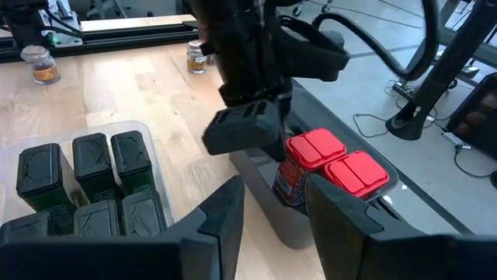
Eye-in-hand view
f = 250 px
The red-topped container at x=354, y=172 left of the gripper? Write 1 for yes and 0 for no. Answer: 0
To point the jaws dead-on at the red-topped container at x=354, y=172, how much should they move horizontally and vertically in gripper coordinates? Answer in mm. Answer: right 104 mm, down 72 mm
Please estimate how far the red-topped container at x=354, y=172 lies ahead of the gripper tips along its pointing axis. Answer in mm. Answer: 147 mm
